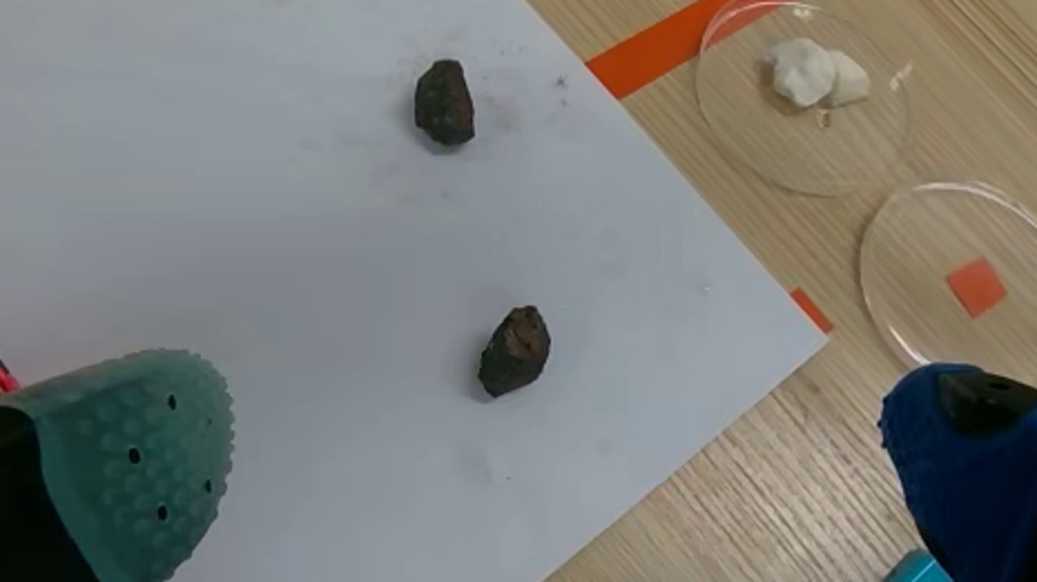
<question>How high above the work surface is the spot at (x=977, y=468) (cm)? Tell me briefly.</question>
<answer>It's 18.3 cm up.</answer>
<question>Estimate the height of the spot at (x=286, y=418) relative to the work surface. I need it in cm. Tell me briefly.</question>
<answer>It's 0.0 cm up.</answer>
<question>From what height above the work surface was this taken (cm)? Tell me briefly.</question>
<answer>The camera is at 26.6 cm.</answer>
